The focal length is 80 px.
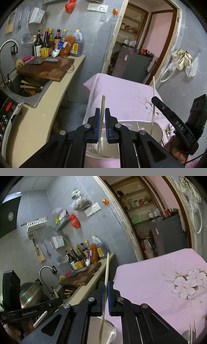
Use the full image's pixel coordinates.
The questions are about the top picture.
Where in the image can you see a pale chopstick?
(102, 116)

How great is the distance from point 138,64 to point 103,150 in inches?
50.05

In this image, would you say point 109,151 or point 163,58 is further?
point 163,58

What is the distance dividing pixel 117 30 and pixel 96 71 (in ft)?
1.587

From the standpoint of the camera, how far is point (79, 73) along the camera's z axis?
841 mm

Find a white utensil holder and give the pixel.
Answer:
(157, 127)

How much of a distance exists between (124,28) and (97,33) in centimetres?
144.4

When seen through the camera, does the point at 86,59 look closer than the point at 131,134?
No

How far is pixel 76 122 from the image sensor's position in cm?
95.9

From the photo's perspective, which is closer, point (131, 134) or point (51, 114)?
point (131, 134)

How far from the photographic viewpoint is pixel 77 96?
107.0 cm

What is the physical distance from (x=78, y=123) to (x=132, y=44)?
199.3 centimetres

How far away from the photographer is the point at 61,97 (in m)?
0.287

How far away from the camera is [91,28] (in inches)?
21.46

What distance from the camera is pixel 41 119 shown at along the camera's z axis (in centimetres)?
19.2

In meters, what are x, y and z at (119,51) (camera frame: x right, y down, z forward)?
(0.346, -0.777, 1.455)

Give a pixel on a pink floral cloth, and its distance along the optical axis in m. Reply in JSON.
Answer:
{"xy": [123, 93], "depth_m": 0.410}

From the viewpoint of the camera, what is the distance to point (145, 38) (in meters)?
1.370

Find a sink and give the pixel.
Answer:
(15,85)

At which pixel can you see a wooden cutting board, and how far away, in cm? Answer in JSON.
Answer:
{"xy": [49, 70], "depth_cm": 35.5}

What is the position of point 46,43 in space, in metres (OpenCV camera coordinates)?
(-0.445, -0.372, 0.436)

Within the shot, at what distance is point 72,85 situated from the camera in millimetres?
944

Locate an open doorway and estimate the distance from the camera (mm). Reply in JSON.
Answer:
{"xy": [139, 42], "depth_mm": 1557}
